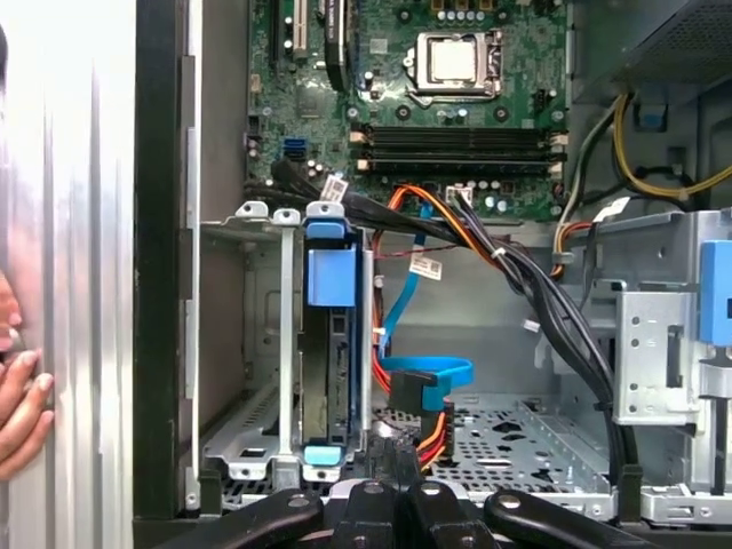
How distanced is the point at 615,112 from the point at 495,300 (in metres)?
0.163

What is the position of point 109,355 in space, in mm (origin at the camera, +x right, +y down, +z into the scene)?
(-212, 62, 374)

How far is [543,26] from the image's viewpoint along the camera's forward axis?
0.344 metres

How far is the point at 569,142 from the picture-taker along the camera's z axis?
0.353 m

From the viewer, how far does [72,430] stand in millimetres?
376

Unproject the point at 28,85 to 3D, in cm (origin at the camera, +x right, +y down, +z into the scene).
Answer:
(-27.9, -16.2, 37.2)

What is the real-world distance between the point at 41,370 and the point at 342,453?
1.015ft

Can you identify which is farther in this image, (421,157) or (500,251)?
(421,157)

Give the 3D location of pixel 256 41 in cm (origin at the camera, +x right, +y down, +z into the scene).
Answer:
(-8.3, -18.5, 34.7)

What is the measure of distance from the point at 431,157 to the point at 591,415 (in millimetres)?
214

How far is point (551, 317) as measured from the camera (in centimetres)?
25.1

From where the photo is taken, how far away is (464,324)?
14.47 inches

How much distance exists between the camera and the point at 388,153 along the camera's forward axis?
339 mm

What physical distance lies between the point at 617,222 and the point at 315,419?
0.667 ft

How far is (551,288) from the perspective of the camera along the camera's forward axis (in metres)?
0.276

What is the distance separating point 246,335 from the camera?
0.364m

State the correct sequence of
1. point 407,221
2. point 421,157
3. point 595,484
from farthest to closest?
point 421,157 > point 407,221 > point 595,484

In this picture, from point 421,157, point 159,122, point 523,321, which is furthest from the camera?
point 523,321

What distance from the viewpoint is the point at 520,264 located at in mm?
290

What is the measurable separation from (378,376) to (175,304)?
11.9cm

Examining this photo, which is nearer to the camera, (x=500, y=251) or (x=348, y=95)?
(x=500, y=251)

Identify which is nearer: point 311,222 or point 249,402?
point 311,222

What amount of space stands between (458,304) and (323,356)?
0.591 feet
